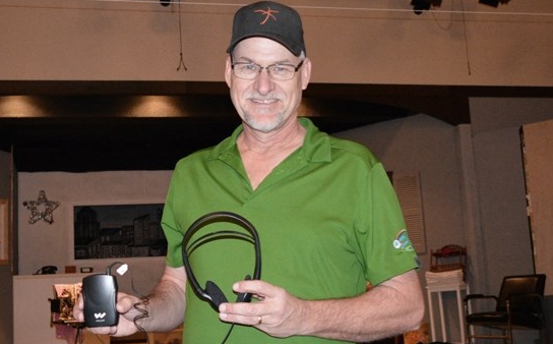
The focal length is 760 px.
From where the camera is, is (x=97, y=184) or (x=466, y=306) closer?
(x=466, y=306)

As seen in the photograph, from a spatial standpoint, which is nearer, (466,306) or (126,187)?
(466,306)

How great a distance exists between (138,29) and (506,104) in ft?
16.1

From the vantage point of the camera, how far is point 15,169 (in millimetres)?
11591

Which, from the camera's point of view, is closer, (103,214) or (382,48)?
(382,48)

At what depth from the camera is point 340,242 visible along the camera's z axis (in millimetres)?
1227

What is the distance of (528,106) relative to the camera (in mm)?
10250

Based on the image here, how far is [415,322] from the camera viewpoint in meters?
1.22

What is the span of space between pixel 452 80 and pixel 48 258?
6.59m

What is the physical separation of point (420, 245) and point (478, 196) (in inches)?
38.7

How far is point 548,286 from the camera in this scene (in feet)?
27.6

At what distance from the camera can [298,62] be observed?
1.35m

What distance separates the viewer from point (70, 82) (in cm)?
864

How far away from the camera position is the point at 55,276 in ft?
35.2

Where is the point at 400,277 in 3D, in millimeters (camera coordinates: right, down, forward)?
(199, 170, 1219)

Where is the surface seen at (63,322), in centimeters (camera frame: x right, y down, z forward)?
(-224, 158, 784)

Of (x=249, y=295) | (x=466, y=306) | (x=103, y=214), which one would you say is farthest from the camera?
(x=103, y=214)

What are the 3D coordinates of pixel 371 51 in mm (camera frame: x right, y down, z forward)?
(1207, -1532, 9722)

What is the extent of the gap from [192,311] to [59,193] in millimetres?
11148

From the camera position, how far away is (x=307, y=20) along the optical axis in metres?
9.50

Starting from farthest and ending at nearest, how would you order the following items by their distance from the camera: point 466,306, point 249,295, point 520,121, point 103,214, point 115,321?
point 103,214
point 520,121
point 466,306
point 115,321
point 249,295

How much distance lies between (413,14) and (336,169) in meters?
9.04

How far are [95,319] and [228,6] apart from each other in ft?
27.0
